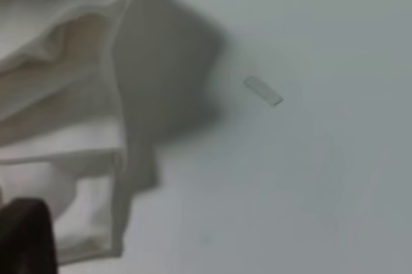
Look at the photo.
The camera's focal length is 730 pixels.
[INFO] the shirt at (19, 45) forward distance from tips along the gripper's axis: 21.3 cm
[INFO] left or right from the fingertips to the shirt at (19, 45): left
